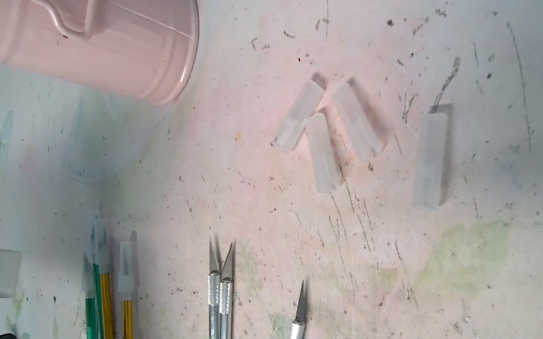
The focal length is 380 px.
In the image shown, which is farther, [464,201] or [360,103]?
[360,103]

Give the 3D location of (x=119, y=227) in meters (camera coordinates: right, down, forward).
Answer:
(-0.137, 0.054, 0.390)

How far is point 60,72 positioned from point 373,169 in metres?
0.210

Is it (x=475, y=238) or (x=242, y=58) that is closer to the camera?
(x=475, y=238)

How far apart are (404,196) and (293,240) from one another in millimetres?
78

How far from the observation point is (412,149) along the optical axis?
0.181m

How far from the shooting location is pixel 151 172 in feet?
1.161

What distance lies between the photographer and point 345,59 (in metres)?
0.216

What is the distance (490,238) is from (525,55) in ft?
0.237

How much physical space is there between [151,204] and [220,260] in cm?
10.0

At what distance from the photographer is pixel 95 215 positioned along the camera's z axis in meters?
0.427

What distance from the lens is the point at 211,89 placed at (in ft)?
0.986

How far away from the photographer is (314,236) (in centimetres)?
22.1

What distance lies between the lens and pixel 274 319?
0.238 meters

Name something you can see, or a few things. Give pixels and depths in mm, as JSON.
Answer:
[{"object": "single cap", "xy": [431, 159], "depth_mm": 168}]

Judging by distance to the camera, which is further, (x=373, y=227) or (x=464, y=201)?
(x=373, y=227)

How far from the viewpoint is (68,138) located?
0.479 m

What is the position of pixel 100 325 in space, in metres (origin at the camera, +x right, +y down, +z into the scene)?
(-0.159, 0.141, 0.387)
